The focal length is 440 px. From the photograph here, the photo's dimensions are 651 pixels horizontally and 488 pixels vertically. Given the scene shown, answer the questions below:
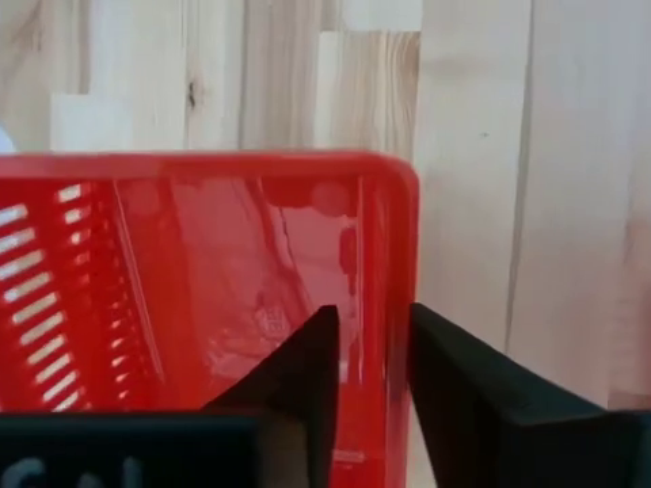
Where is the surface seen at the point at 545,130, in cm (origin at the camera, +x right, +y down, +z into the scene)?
(9.1, -4.6, 17.9)

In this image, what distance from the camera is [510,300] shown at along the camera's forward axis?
7.22 inches

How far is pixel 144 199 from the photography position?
168 mm

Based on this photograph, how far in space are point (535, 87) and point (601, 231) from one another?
6.5 cm

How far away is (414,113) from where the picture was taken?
188 mm

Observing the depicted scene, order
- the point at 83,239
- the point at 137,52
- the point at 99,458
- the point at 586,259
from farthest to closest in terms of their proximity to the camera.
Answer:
1. the point at 137,52
2. the point at 586,259
3. the point at 83,239
4. the point at 99,458

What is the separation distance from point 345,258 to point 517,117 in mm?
92

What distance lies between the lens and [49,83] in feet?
0.709

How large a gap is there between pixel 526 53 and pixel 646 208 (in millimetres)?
79

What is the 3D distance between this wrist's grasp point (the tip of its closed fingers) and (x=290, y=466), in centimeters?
6.4

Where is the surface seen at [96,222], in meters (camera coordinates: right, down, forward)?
(-0.085, -0.008, 0.164)

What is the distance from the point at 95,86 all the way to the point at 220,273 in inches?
4.57

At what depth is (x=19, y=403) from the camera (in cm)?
13.1

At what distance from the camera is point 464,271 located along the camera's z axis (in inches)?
7.33

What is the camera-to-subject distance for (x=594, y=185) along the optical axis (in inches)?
6.95

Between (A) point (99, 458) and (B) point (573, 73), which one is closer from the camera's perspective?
(A) point (99, 458)

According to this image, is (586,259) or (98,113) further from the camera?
(98,113)

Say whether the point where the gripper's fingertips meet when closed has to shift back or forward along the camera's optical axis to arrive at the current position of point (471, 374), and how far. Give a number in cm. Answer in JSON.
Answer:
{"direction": "back", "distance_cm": 4.1}

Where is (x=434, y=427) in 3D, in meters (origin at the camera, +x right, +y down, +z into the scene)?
(0.021, 0.035, 0.083)

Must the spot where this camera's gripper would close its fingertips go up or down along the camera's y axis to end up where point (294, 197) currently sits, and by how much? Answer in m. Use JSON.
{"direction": "up", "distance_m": 0.038}

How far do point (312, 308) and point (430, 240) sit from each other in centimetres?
5.8

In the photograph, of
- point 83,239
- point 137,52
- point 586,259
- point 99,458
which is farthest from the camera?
point 137,52

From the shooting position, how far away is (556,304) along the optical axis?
18.0 cm

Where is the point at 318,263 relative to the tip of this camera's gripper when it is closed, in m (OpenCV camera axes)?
(-0.014, -0.012, 0.067)

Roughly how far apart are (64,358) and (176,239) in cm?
5.7

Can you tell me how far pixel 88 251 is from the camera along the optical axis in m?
0.160

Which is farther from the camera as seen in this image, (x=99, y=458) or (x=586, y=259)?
(x=586, y=259)
